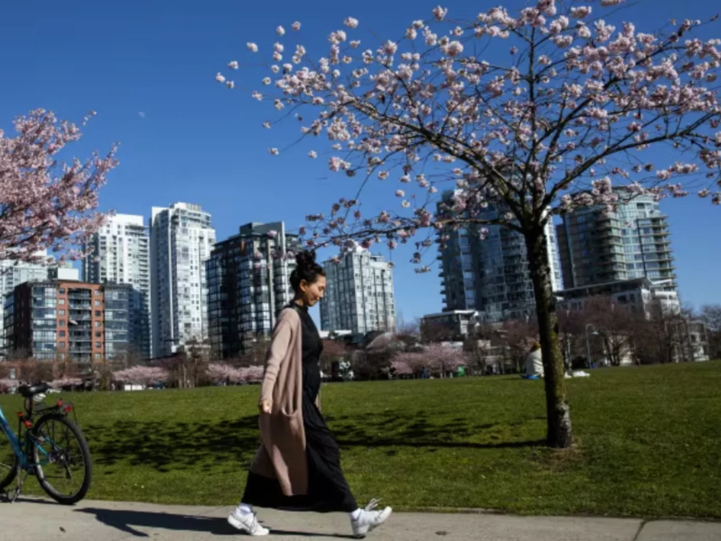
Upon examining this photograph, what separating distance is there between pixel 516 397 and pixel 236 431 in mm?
5408

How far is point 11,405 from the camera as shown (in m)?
19.5

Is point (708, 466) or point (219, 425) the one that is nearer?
point (708, 466)

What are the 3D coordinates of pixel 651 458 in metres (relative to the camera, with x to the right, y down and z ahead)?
(3.20, 2.07, 7.99)

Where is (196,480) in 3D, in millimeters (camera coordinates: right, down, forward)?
(-1971, 2523, 8390)

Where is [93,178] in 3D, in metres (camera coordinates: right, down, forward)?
(-6.40, -2.21, 16.57)

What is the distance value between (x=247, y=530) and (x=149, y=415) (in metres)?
10.8

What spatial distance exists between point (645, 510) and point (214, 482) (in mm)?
4657

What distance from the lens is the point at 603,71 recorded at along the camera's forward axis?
10070 millimetres

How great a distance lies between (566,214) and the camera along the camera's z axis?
10.7 metres

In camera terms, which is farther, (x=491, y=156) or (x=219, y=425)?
(x=219, y=425)

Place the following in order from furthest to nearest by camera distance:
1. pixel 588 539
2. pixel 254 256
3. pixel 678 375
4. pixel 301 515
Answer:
1. pixel 678 375
2. pixel 254 256
3. pixel 301 515
4. pixel 588 539

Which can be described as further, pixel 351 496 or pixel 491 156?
pixel 491 156

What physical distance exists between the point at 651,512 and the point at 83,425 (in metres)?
11.9

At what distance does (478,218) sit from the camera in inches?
428

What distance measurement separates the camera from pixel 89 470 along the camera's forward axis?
22.6ft

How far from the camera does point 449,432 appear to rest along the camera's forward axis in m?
10.3

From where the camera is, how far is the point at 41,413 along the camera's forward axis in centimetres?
738

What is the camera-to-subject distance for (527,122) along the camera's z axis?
34.3 ft

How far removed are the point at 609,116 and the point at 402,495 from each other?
20.1 feet

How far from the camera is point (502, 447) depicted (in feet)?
29.6

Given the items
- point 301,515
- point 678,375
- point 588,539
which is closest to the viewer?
point 588,539

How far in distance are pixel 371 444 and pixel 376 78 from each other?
540cm
